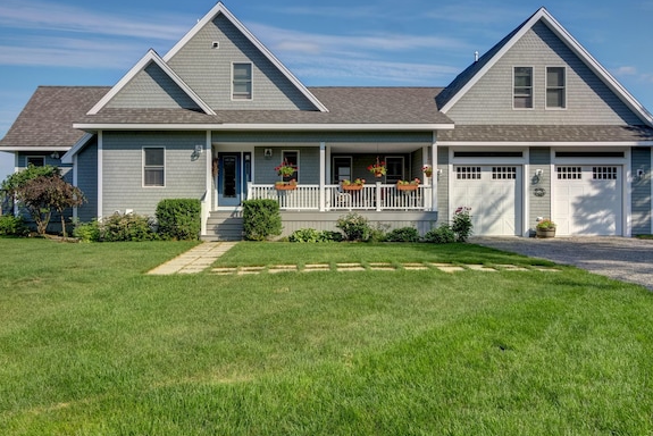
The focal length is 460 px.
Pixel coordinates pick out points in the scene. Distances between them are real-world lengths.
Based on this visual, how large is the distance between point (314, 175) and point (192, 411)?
1345cm

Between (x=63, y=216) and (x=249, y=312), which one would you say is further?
(x=63, y=216)

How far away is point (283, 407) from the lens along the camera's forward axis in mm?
2512

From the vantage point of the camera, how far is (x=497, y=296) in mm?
5313

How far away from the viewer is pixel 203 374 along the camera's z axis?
3069 millimetres

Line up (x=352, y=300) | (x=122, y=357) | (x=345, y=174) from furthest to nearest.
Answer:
(x=345, y=174) > (x=352, y=300) > (x=122, y=357)

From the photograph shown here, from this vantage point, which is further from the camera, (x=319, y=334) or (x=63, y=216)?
(x=63, y=216)

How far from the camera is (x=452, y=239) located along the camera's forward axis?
13012mm

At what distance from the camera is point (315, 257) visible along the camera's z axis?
28.9 ft

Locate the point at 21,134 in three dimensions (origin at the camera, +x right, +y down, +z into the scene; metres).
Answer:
(-11.11, -3.03, 17.21)

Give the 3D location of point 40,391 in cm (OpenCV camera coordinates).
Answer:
(-173, 105, 282)

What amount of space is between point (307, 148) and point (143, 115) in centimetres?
515

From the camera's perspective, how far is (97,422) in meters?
2.38

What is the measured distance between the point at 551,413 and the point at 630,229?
1553cm

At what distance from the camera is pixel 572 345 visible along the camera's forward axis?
3.50 meters

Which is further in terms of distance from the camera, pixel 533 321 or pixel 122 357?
pixel 533 321

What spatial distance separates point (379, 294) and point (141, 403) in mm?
3308

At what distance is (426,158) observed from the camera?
49.5ft

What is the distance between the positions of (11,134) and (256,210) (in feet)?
34.6

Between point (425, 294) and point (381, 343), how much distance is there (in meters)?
1.99

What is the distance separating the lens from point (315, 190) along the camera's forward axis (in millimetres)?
14336

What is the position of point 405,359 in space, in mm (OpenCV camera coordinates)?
(561, 997, 3242)

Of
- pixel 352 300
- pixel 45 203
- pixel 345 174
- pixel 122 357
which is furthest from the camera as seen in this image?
pixel 345 174
